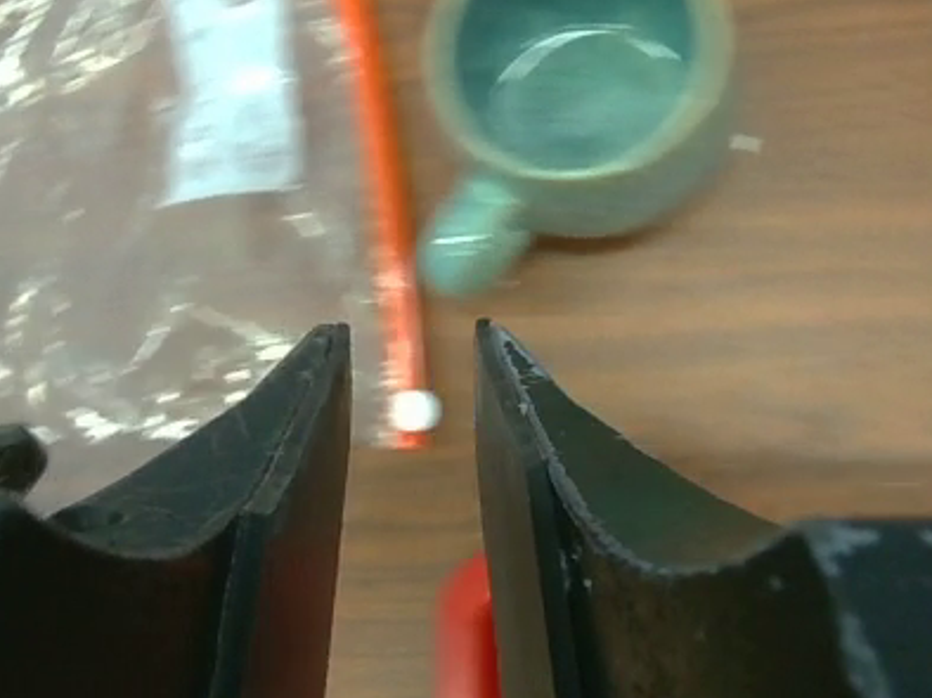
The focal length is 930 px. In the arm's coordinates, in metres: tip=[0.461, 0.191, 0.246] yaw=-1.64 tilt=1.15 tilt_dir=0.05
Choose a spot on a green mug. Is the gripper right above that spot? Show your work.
Green mug: at (578, 46)
Going straight down, the gripper lands at: (571, 423)
Error right in the image: about 0.012 m
Error up in the image: about 0.147 m
Image right, in the arm's axes = (cos(yaw), sin(yaw)) = (cos(-1.64), sin(-1.64)) = (-0.069, -0.998)
Image up, in the arm's axes = (-sin(yaw), cos(yaw)) = (0.998, -0.069)
Move = error right * image right + error up * image up = 0.012 * (-0.069, -0.998) + 0.147 * (0.998, -0.069) = (0.146, -0.022) m
Goal = tip + move = (0.461, 0.191) + (0.146, -0.022) = (0.607, 0.169) m
Length of the move = sqrt(0.146^2 + (-0.022)^2) = 0.148 m
Lined up (within 0.02 m)? 0.148 >= 0.02, so no
